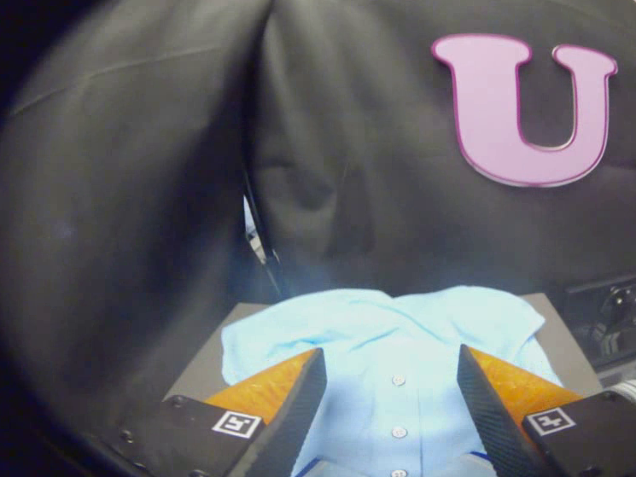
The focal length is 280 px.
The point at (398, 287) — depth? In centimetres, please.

61.8

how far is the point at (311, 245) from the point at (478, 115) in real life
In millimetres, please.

457

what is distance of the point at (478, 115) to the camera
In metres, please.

0.393

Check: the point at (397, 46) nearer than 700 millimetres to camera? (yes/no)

yes

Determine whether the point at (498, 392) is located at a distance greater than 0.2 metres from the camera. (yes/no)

no

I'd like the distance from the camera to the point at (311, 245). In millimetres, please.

623

